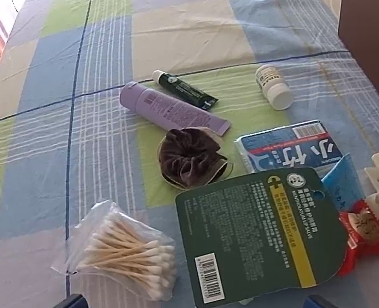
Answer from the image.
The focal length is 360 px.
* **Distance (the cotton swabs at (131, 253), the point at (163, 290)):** 0.04 m
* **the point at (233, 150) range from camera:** 0.33 m
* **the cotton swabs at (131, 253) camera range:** 0.25 m
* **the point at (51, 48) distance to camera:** 0.49 m
